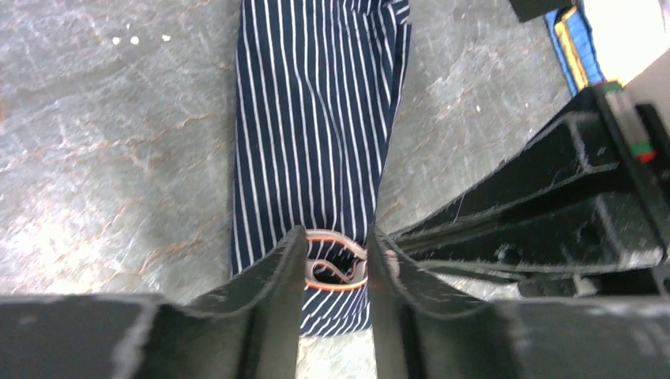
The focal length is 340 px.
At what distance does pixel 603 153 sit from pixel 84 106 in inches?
7.87

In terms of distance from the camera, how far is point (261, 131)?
0.605ft

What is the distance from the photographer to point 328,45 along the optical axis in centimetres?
20.7

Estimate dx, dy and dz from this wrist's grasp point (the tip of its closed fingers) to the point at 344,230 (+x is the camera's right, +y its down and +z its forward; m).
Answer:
(0.004, 0.006, 0.055)

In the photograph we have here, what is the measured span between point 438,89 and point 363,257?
0.142 m

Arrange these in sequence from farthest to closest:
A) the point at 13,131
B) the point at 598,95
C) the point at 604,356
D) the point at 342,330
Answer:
the point at 342,330 → the point at 13,131 → the point at 598,95 → the point at 604,356

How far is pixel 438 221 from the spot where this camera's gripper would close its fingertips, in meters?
0.050

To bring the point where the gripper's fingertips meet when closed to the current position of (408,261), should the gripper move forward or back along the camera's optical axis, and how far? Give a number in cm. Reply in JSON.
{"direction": "back", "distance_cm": 4.8}

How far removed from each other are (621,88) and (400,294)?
4.16 inches

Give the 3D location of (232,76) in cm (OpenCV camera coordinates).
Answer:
(-5.7, -6.0, 17.9)

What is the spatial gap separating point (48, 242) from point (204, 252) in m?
0.063

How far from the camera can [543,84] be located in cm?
33.4

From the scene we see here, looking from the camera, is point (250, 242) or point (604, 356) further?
point (250, 242)

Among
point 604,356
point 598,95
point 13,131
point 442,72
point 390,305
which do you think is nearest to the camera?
point 604,356

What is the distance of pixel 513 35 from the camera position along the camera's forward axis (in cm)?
30.7

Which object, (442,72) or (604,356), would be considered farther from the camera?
(442,72)

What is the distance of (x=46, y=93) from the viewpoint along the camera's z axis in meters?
0.140

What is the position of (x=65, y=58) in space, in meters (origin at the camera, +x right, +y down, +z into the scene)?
(-0.116, -0.056, 0.143)

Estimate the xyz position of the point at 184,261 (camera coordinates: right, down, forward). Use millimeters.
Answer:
(-77, 35, 169)

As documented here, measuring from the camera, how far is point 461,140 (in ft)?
0.894

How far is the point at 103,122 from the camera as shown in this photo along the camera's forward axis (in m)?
0.151

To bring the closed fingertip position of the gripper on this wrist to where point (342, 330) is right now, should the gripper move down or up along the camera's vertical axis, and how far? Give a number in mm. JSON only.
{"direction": "down", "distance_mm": 70}

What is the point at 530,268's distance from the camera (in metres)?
0.127

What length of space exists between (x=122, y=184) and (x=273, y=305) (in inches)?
4.82

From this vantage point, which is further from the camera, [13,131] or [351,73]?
[351,73]

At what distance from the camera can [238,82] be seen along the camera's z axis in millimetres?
180

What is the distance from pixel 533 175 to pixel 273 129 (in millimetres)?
128
